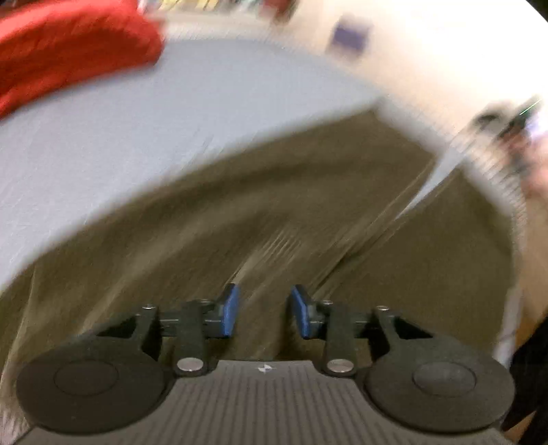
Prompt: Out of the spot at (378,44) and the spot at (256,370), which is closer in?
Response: spot at (256,370)

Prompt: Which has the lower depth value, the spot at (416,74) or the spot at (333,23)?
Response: spot at (416,74)

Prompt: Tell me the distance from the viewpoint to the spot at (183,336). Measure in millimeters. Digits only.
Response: 76

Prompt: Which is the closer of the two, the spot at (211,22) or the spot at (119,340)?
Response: spot at (119,340)

